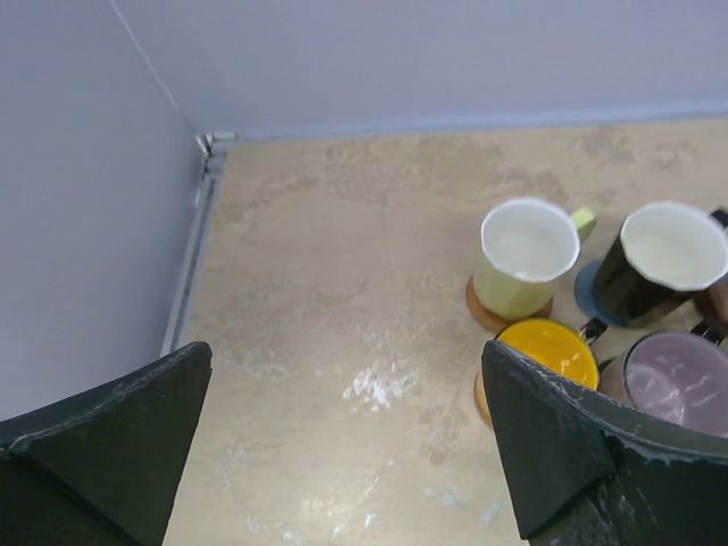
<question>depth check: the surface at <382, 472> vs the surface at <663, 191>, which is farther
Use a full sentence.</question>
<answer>Of the surface at <382, 472> and the surface at <663, 191>, the more distant from the viewpoint is the surface at <663, 191>.</answer>
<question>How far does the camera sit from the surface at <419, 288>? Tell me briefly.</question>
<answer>The surface at <419, 288> sits 497 millimeters from the camera.</answer>
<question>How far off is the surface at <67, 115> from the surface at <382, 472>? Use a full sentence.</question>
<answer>The actual distance between the surface at <382, 472> and the surface at <67, 115> is close to 448 millimeters.</answer>
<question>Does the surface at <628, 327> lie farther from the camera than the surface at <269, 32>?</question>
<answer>Nope</answer>
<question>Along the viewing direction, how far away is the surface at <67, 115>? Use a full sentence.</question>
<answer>The image puts the surface at <67, 115> at a depth of 411 millimeters.</answer>
